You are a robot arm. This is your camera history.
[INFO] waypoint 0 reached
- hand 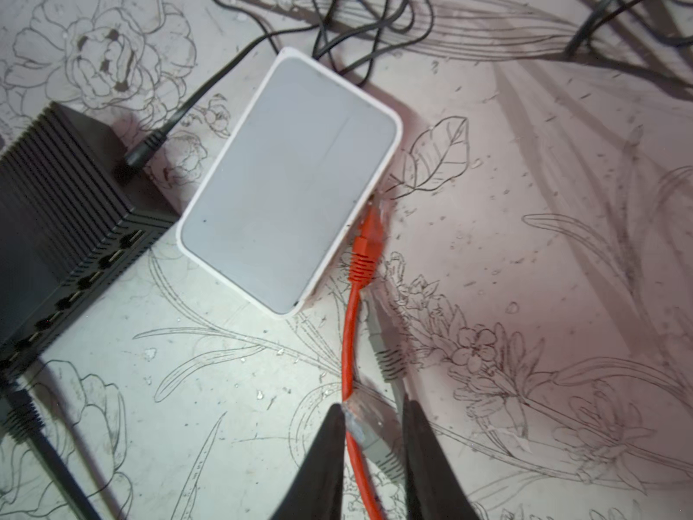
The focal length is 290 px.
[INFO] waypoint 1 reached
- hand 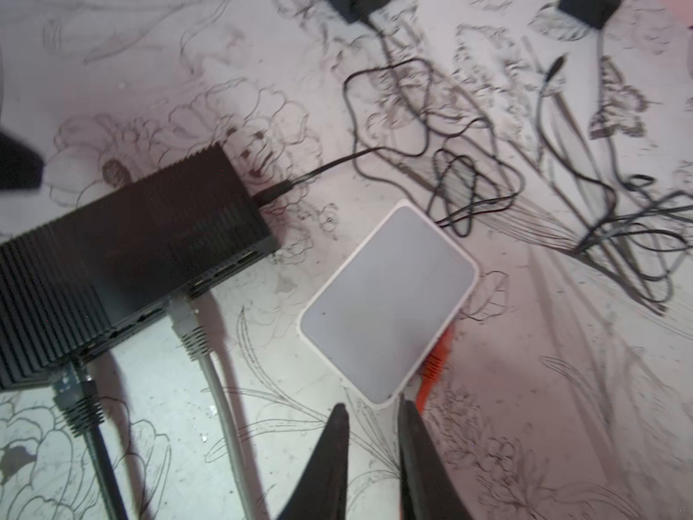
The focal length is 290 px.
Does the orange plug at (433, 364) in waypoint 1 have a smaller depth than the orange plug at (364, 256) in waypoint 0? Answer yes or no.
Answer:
No
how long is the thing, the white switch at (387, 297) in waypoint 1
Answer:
4.1 inches
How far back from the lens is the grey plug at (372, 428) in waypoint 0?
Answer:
5.5 inches
